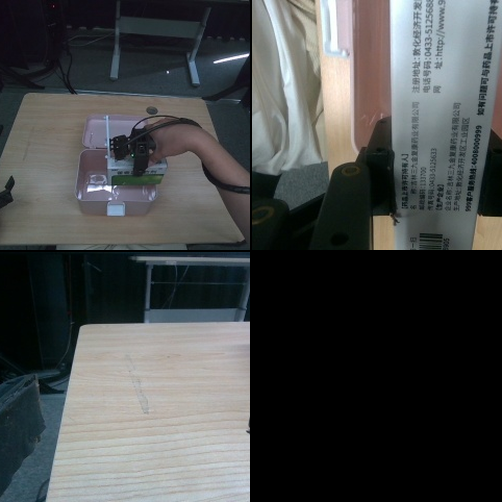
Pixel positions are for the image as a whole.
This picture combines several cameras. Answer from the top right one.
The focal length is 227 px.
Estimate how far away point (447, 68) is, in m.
0.063
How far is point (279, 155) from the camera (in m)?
0.363
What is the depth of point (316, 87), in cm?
33.5
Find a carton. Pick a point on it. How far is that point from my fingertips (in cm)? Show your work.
Where the fingertips would meet: at (424, 142), depth ≈ 11.2 cm
Carton: at (447, 94), depth ≈ 6.6 cm
Forward = object depth - fingertip depth = 6.6 - 11.2 = -4.6 cm
Right of the fingertips ≈ 0.3 cm
Down from the fingertips ≈ -1.7 cm
Total distance = √(forward² + right² + down²) = √((-4.6)² + 0.3² + (-1.7)²) = 4.9 cm
